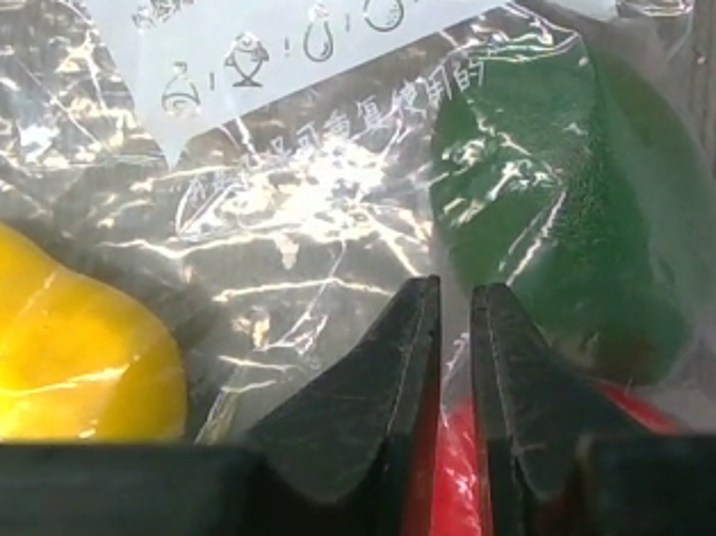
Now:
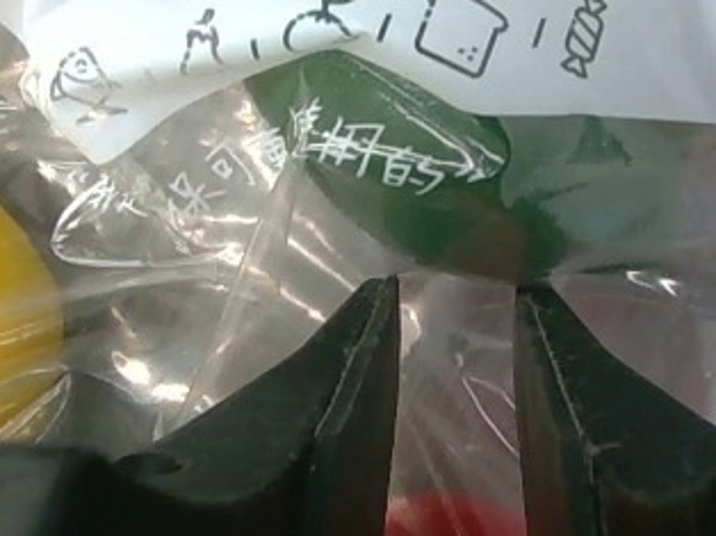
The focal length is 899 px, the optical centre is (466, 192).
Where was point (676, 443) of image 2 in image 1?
on the gripper
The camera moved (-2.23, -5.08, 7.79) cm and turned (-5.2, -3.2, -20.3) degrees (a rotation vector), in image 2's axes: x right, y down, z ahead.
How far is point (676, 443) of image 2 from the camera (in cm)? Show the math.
Match in image 1: it moves with the camera, so can't triangulate
Depth by eye ~ 8.0 cm
